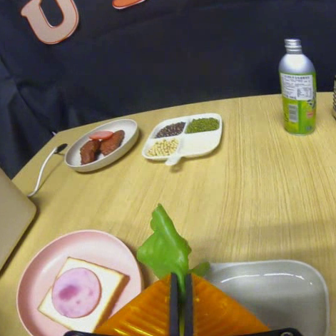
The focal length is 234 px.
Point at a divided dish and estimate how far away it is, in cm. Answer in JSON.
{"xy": [183, 137], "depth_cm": 45.9}
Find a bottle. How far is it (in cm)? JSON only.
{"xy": [297, 97], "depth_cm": 32.2}
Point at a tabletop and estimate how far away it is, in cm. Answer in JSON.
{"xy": [290, 200], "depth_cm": 28.7}
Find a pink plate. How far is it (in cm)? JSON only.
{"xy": [40, 272], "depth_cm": 27.6}
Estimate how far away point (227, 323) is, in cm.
8.6
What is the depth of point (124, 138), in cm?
56.3
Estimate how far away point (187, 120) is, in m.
0.511
